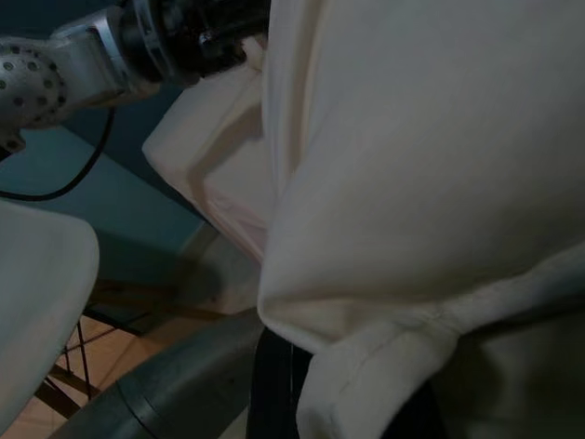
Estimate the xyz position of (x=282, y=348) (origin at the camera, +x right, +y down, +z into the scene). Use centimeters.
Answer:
(-0.2, 2.4, 7.0)

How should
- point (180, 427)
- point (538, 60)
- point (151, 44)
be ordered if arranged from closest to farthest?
point (538, 60) < point (151, 44) < point (180, 427)

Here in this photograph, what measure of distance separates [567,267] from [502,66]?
36mm

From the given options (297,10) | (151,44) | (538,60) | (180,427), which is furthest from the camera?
(180,427)

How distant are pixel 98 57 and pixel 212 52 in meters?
0.078

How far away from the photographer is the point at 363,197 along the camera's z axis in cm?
6.2

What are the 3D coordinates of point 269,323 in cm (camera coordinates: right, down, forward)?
(-0.4, 2.0, 7.1)

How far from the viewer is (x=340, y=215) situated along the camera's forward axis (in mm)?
64

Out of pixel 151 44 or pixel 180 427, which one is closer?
pixel 151 44

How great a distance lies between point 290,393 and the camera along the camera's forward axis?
0.212ft

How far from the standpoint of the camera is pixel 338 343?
0.064m

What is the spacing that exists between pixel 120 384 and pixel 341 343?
0.361m

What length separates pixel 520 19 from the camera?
0.198ft

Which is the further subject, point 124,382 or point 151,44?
point 124,382

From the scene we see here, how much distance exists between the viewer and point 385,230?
0.209 ft

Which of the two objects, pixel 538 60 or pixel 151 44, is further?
pixel 151 44

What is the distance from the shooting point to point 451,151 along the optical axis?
6.4cm

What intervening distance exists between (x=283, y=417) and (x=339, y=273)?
0.084 ft

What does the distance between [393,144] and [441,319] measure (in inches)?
1.28

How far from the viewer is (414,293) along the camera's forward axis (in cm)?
6.9

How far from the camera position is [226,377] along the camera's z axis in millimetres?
349

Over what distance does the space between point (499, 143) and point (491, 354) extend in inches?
1.64

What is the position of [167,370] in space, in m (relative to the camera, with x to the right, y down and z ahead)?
(-0.113, 0.138, 0.344)
